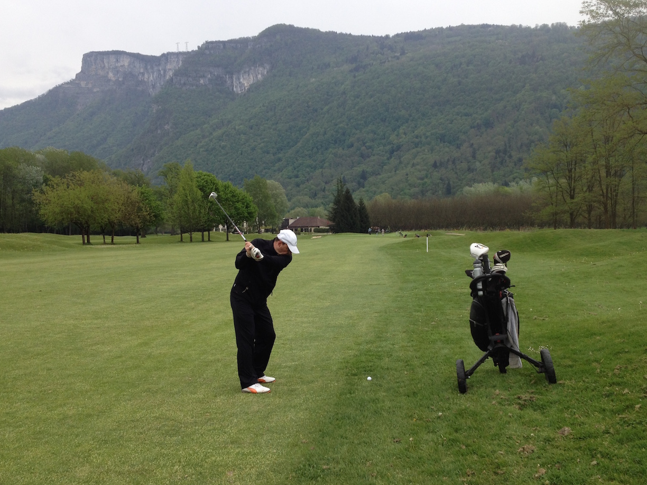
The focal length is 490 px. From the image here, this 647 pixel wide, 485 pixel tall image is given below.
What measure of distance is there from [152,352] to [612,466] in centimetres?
831

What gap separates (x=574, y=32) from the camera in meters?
33.7

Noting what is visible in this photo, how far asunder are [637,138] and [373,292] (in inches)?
976

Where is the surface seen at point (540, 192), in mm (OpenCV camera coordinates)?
(31640, -7328, 70196)

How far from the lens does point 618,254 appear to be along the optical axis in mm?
28981

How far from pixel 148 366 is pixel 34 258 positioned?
133 feet

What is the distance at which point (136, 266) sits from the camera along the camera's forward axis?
30726 mm

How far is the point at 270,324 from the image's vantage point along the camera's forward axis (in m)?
8.07

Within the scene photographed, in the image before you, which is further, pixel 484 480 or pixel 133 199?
pixel 133 199

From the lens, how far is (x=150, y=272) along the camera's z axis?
26762 millimetres

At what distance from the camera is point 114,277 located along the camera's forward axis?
78.7 ft

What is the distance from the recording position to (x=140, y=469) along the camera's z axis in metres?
4.95

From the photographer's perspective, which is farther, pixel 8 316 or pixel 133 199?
pixel 133 199

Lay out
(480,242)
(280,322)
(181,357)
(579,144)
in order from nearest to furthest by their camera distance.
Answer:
(181,357)
(280,322)
(480,242)
(579,144)

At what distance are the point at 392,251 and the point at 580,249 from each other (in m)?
14.5

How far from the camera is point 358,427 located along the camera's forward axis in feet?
19.6

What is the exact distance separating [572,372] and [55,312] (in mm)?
13777

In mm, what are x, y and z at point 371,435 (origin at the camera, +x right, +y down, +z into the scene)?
(569, 2282, 5707)

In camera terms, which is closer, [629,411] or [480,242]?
[629,411]

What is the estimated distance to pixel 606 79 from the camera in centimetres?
3445

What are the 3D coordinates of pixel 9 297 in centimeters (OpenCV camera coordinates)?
(-1097, 195, 1755)

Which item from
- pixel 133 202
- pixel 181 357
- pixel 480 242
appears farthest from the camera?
pixel 133 202

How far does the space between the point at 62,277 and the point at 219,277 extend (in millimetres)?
7553
